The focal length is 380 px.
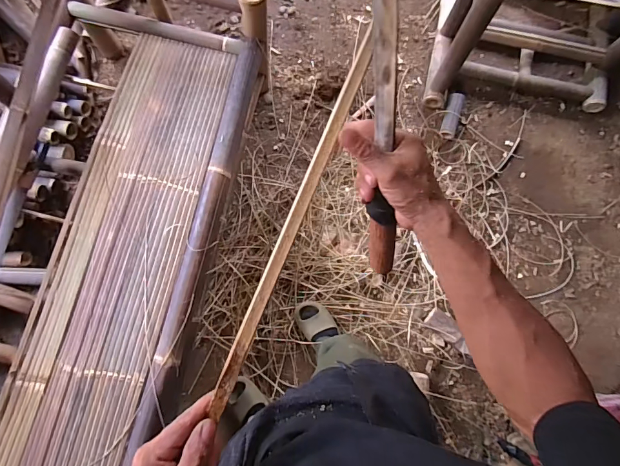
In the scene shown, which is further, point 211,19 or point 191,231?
point 211,19

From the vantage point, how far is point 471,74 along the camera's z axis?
147.0 centimetres

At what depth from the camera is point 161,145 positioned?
111.0cm

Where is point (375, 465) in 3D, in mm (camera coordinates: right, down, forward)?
(58, 206, 353)

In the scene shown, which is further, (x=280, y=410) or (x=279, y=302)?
(x=279, y=302)

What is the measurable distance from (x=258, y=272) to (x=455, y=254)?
3.474 feet

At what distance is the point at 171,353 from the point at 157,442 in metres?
0.716

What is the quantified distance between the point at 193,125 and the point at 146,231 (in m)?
0.341

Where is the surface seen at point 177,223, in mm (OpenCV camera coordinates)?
(-376, -28, 1083)

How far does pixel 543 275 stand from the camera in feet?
4.649

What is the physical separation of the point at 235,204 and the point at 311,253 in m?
0.335

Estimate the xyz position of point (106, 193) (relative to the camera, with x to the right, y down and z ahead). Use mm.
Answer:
(-576, -114, 1078)

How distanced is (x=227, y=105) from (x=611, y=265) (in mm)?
1481

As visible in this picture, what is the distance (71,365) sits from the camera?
100.3 centimetres

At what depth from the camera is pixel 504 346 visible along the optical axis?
364 millimetres

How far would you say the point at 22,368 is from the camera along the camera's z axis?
39.36 inches

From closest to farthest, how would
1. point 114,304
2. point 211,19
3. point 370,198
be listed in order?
point 370,198 → point 114,304 → point 211,19

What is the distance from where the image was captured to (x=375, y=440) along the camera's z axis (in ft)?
1.246

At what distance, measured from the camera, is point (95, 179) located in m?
1.084

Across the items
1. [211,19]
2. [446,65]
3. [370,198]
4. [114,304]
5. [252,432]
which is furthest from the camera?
[211,19]

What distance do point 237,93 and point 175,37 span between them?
0.896 ft

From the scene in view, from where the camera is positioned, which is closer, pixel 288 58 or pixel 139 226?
pixel 139 226

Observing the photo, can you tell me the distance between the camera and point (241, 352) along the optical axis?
1.261ft
